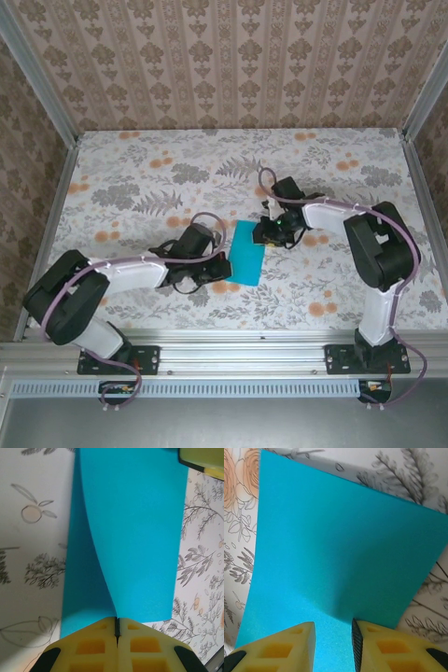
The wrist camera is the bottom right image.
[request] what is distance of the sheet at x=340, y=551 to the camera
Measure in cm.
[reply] 8.5
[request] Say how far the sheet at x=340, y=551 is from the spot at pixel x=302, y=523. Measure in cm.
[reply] 2.5
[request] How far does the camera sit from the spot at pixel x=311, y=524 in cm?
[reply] 8.9
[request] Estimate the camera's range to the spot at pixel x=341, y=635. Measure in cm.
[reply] 10.0
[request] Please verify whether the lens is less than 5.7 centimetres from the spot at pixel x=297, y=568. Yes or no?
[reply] no
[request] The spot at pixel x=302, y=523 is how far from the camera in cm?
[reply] 9.2
